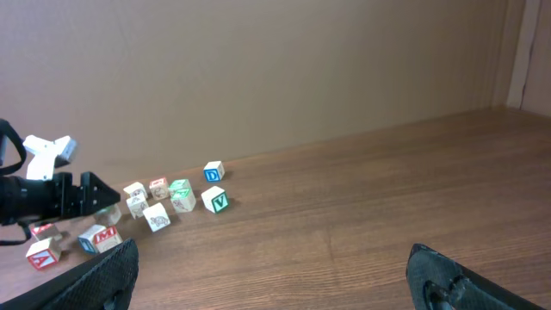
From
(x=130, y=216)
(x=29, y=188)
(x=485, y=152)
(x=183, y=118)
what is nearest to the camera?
(x=29, y=188)

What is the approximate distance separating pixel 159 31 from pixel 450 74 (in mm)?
585

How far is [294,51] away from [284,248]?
37.4 centimetres

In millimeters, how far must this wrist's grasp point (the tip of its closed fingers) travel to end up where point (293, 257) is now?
255

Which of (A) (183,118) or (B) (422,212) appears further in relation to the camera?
(A) (183,118)

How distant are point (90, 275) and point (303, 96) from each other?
54.4 cm

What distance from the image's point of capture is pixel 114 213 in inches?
19.03

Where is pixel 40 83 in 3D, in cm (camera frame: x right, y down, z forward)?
(-45.8, -13.8, 54.4)

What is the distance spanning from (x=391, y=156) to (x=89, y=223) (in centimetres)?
55.6

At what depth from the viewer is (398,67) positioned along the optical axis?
1.851ft

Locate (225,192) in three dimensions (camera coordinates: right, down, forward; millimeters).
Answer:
(-78, 62, 456)

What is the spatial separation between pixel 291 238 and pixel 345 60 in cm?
37.4

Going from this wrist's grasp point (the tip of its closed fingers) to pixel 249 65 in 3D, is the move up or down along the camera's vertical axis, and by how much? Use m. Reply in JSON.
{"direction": "up", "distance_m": 0.211}

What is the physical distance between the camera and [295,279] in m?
0.30

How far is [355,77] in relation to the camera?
570 millimetres

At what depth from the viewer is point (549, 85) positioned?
50.7 centimetres

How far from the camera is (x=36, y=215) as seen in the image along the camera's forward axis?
367mm

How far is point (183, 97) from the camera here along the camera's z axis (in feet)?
1.88

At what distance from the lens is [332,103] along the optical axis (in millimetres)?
592

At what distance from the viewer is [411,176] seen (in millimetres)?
430

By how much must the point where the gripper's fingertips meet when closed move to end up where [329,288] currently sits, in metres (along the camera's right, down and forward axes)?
(0.058, 0.103, 0.191)

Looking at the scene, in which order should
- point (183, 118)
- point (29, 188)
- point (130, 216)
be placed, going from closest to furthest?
point (29, 188)
point (130, 216)
point (183, 118)

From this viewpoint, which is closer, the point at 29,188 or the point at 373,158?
the point at 29,188

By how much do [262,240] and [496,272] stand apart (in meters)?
0.25

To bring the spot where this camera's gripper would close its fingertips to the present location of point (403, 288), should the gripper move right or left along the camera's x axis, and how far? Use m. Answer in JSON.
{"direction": "right", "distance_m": 0.126}

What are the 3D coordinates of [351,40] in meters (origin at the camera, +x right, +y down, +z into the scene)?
(0.153, -0.220, 0.540)
